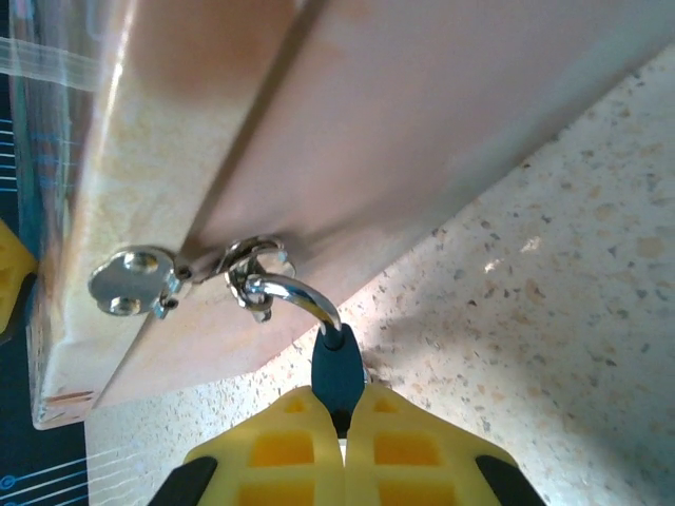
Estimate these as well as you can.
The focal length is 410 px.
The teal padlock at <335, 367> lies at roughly 91 mm from the camera.
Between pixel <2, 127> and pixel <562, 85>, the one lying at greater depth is pixel <2, 127>.
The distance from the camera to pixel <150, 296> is 72 mm.
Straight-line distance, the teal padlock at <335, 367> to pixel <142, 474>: 357 mm.
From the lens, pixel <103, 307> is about 71 mm away.
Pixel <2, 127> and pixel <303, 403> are 796 mm apart.
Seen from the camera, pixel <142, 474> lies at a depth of 357 mm.
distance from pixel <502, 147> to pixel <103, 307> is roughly 81 mm
